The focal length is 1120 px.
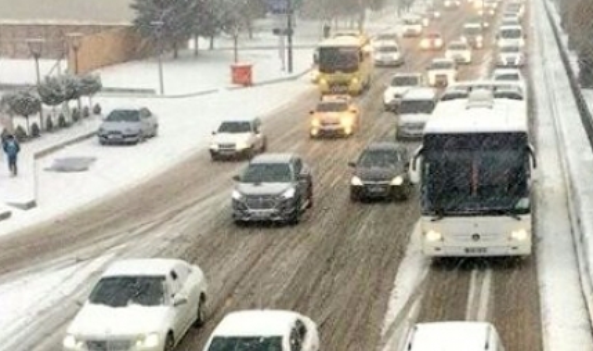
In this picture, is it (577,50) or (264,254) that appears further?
(577,50)

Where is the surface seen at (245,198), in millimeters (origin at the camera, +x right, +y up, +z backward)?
(-1201, -541, -26682)

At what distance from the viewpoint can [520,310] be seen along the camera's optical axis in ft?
64.8

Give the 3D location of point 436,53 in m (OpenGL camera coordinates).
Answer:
(9.39, 8.25, -74.83)

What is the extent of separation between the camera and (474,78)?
56626 mm

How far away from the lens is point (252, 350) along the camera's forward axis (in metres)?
15.3

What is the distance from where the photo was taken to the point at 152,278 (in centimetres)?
1859

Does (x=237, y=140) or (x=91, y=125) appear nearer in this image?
(x=237, y=140)

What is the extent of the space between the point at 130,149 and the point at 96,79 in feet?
30.1

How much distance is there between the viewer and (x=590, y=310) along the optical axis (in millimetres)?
19510

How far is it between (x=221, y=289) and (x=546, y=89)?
3376 cm

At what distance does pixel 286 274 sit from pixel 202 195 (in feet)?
29.7

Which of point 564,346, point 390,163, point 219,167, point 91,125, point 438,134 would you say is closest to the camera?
point 564,346

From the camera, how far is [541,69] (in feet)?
202

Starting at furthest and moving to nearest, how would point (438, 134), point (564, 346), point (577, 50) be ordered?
point (577, 50) → point (438, 134) → point (564, 346)

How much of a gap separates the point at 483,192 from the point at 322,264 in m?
3.78

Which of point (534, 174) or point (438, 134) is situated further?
point (534, 174)

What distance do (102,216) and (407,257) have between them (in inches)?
369

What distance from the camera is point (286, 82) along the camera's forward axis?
61.3 m

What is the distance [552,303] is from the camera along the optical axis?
65.9ft

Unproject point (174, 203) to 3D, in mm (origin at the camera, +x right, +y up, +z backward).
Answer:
(-3250, -763, -30469)

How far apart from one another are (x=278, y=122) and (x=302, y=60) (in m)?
26.8

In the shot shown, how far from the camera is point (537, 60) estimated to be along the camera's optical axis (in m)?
67.5
